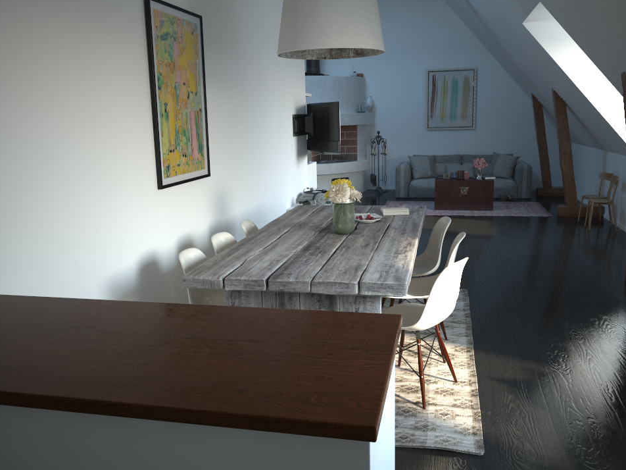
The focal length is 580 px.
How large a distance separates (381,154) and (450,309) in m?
9.09

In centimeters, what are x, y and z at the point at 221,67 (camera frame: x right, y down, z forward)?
(-75, -137, 475)

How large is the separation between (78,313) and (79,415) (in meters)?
0.62

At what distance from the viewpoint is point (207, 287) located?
9.69 feet

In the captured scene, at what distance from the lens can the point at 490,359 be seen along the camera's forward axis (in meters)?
3.76

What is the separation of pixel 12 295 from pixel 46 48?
1.19 m

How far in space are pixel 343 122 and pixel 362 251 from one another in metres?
8.08

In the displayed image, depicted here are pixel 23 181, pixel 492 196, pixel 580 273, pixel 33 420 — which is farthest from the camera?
pixel 492 196

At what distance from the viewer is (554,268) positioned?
19.2 ft

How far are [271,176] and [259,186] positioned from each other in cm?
44

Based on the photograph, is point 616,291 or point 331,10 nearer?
point 331,10

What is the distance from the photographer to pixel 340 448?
1319 mm

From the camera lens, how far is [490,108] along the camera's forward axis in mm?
11531

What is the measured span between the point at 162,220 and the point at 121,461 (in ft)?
8.19

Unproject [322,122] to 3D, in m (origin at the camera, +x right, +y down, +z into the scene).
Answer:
(0.12, -1.40, 7.26)

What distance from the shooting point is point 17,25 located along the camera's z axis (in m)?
2.50

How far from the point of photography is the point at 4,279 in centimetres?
246

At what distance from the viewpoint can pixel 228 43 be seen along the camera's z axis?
4.89 metres

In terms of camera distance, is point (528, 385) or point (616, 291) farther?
point (616, 291)

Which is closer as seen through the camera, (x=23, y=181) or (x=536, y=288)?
(x=23, y=181)

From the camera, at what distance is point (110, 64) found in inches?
126

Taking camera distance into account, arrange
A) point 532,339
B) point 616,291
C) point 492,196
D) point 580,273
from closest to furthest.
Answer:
point 532,339, point 616,291, point 580,273, point 492,196

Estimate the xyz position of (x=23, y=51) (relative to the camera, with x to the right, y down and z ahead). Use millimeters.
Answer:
(-1267, -801, 2539)
